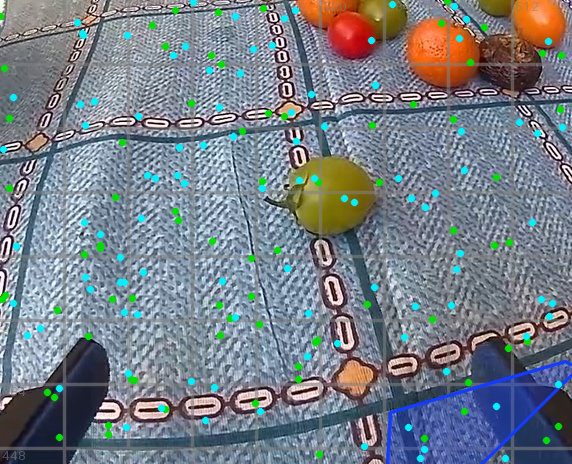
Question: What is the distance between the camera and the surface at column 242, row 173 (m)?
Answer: 0.183

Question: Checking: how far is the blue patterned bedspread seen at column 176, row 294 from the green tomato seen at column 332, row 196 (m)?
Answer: 0.063

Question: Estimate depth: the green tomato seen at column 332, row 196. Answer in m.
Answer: 0.150

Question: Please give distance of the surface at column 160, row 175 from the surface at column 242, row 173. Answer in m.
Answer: 0.035

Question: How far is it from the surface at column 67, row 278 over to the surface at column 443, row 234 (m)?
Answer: 0.140

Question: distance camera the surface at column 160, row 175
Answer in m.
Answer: 0.182

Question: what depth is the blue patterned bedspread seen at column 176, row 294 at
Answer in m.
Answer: 0.150

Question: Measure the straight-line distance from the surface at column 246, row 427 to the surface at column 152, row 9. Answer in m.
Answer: 0.269

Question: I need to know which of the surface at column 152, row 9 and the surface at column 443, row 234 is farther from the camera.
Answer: surface at column 152, row 9

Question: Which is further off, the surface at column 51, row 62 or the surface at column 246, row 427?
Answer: surface at column 51, row 62

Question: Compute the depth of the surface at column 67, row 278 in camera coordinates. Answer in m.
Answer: 0.148

